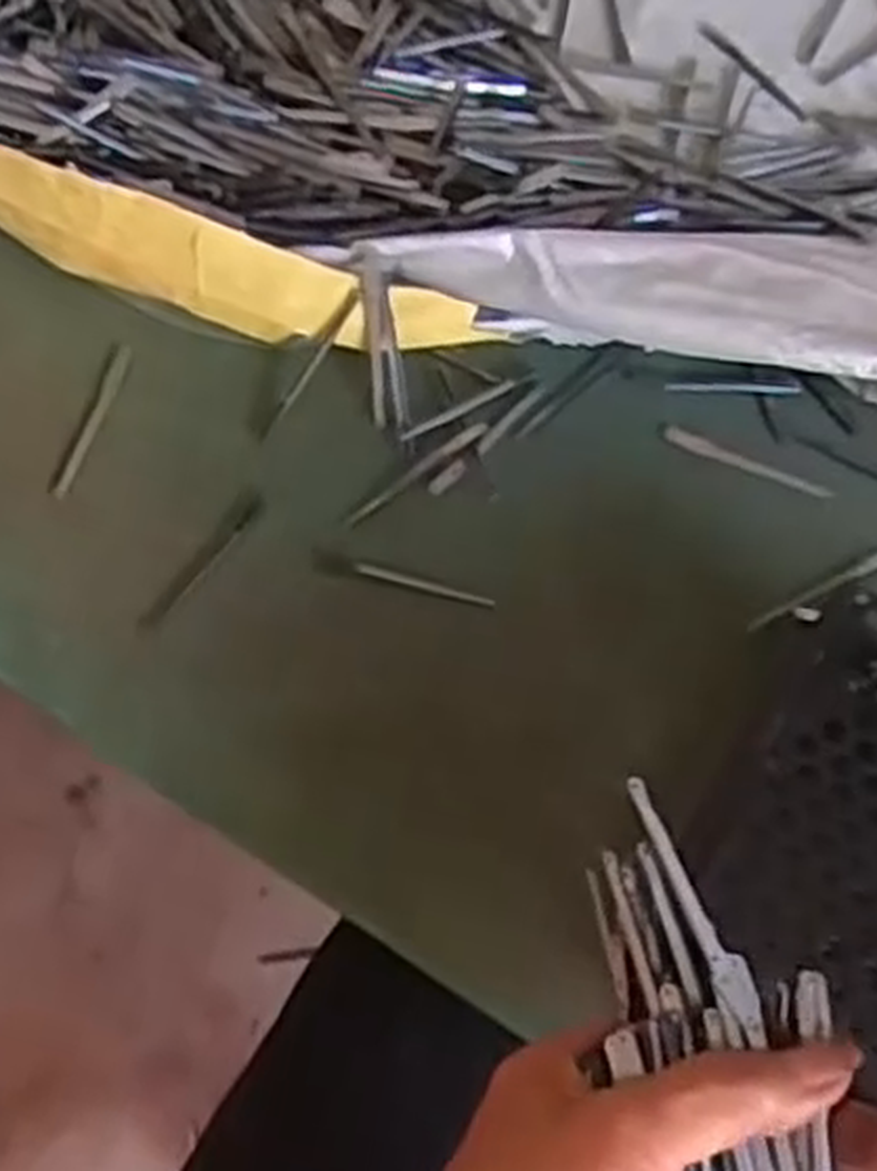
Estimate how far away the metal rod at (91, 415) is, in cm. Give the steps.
Opposite edges: (126, 344), (56, 498)
Real size ≈ 6.5 cm
Apparent size = √((126 - 56)² + (498 - 344)²) = 169 px
Focal length ≈ 1330 px
Distance from the camera = focal length · real size / apparent size = 1330 · 6.5 / 169 = 51.2 cm
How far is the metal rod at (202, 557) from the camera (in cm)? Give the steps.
Opposite edges: (260, 494), (148, 630)
Real size ≈ 6.5 cm
Apparent size = √((260 - 148)² + (630 - 494)²) = 176 px
Distance from the camera = focal length · real size / apparent size = 1330 · 6.5 / 176 = 49.1 cm
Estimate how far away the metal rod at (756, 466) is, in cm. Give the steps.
Opposite edges: (661, 430), (828, 498)
Real size ≈ 7.1 cm
Apparent size = √((828 - 661)² + (498 - 430)²) = 180 px
Distance from the camera = focal length · real size / apparent size = 1330 · 7.1 / 180 = 52.5 cm
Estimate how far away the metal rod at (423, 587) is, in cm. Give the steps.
Opposite edges: (351, 565), (494, 607)
Real size ≈ 5.5 cm
Apparent size = √((494 - 351)² + (607 - 565)²) = 149 px
Distance from the camera = focal length · real size / apparent size = 1330 · 5.5 / 149 = 49.1 cm
